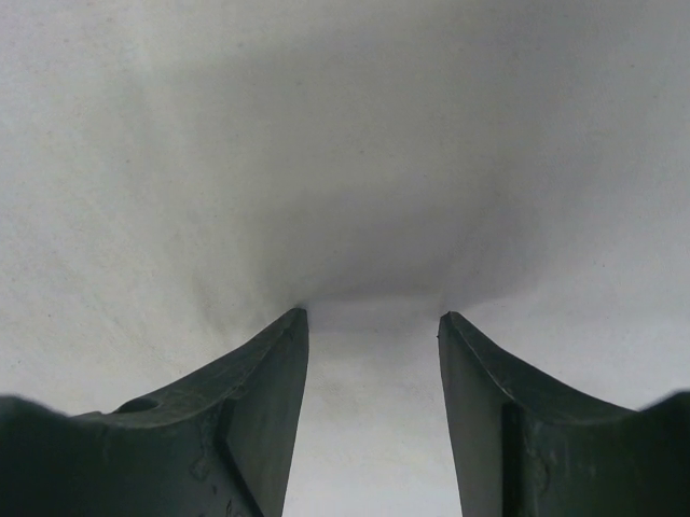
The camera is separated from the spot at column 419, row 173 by 4.6in.
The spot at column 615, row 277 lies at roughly 5.6in from the camera.
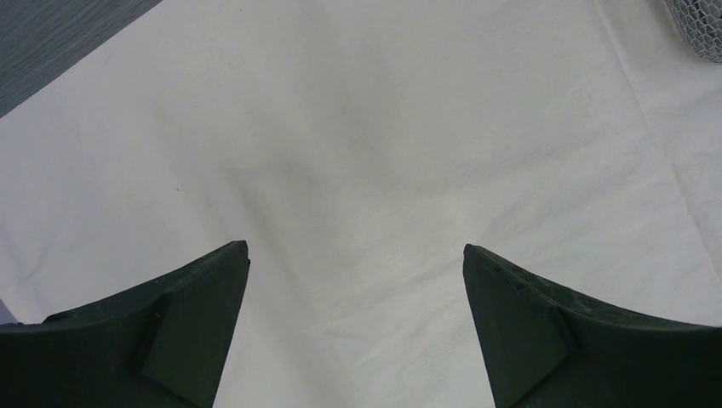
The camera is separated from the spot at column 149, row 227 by 12.9in.
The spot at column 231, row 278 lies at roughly 5.1in from the camera.
